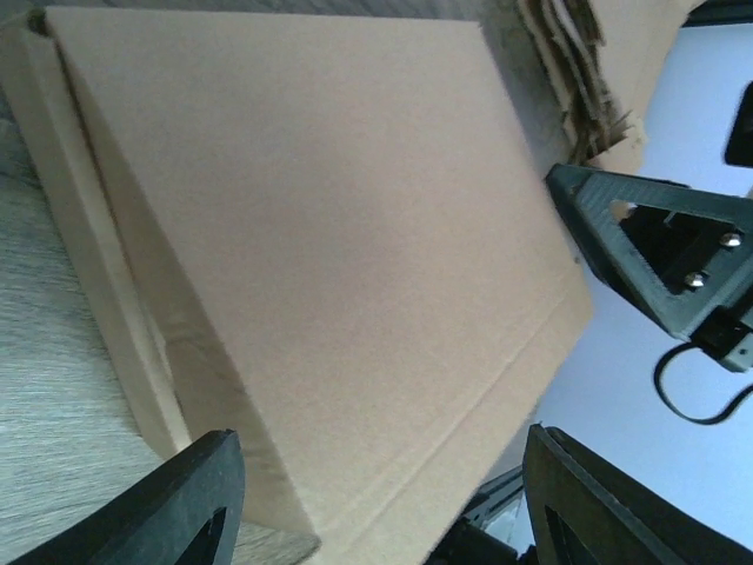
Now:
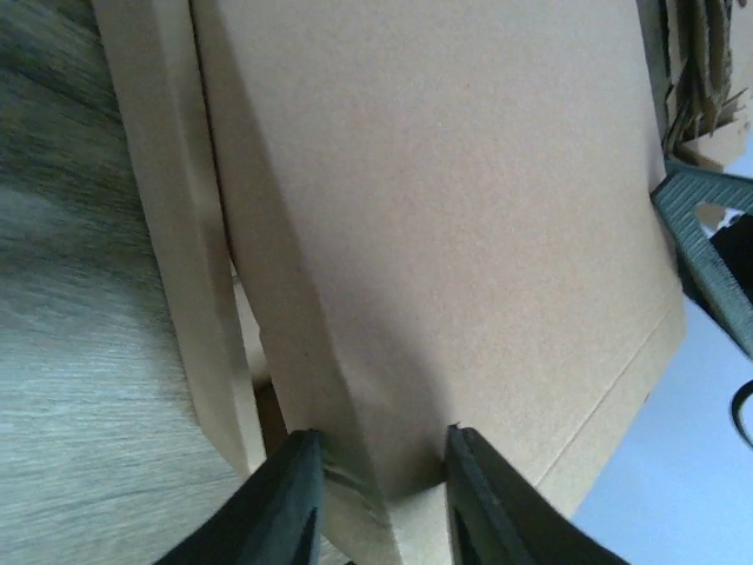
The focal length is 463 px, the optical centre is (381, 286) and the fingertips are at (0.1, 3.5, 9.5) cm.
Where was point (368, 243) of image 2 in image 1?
[240, 253]
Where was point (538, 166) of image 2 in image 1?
[398, 182]
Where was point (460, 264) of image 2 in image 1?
[329, 263]
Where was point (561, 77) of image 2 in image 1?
[414, 111]
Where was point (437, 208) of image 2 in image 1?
[300, 223]
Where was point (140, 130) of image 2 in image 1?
[55, 194]
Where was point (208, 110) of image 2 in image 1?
[95, 159]
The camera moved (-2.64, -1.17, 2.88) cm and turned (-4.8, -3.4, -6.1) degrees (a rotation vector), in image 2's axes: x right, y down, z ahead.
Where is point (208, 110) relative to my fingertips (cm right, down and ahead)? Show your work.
In image 1: (95, 159)
Lens distortion: small
With the camera's turn undone = (95, 159) rotated by (4.8, 3.4, 6.1) degrees = (141, 93)
Parallax in x = 141 - 208 = -67 px
Pixels from centre = 141 - 381 = -240 px
Depth = (focal length * move right - pixels from centre * move ahead) / parallax = (463 * (-2.64) - (-240) * 2.88) / (-67) = (-1222.32 - (-691.2)) / (-67) = -531.12 / (-67) = 7.9 cm
Right of the camera = (x - centre x) * depth / focal length = (208 - 381) * 7.9 / 463 = -3.0 cm
Down from the camera = (y - centre y) * depth / focal length = (110 - 286) * 7.9 / 463 = -3.0 cm
Offset = (right, down, depth) - fingertips = (-3.0, -3.0, 7.9) - (0.1, 3.5, 9.5) = (-3.1, -6.5, -1.6) cm
Between the fingers? no
